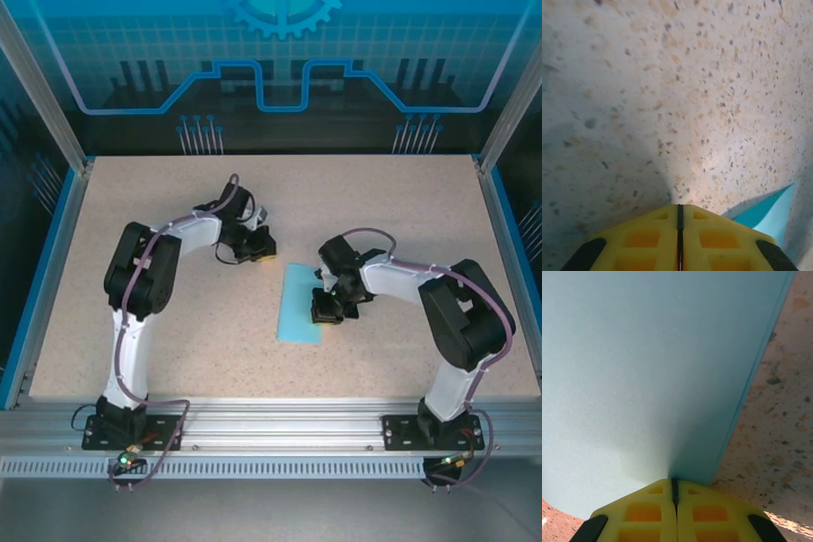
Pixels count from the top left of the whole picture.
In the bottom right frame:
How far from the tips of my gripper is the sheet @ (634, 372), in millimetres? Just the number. 52
